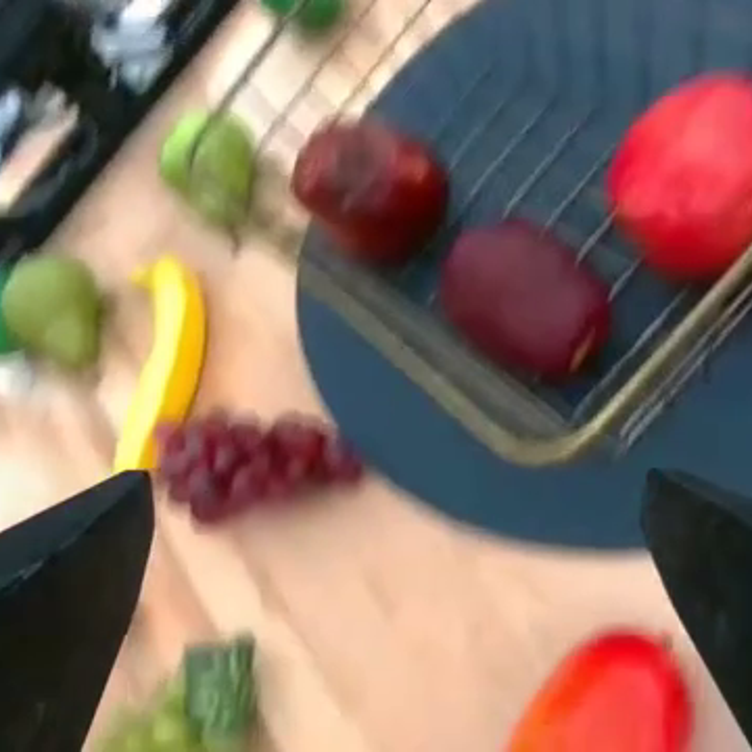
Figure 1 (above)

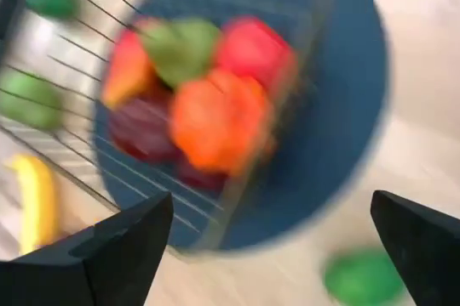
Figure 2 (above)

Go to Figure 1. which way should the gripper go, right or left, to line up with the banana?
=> left
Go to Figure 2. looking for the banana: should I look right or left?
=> left
